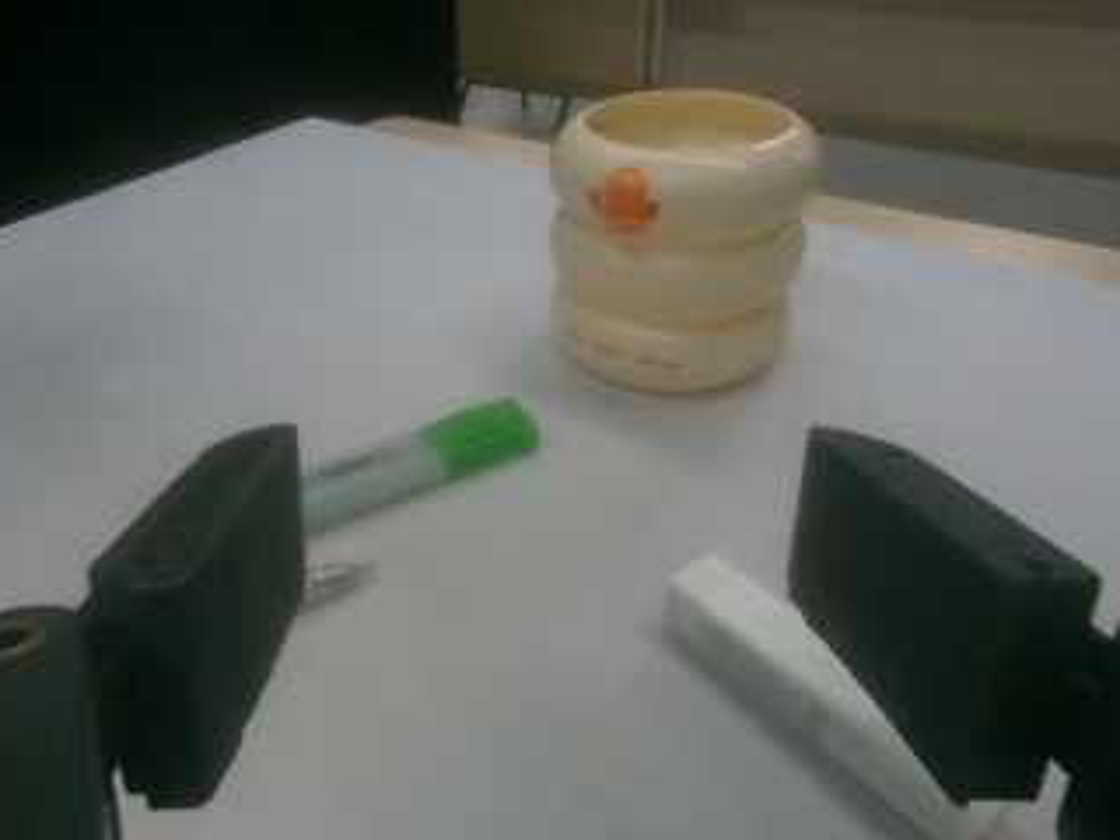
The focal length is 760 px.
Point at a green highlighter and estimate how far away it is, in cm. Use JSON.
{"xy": [362, 481], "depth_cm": 26.6}
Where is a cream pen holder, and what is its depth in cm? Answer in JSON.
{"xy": [684, 166], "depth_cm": 26.1}
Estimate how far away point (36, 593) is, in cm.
25.0
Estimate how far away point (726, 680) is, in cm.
21.0
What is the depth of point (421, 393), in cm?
32.8
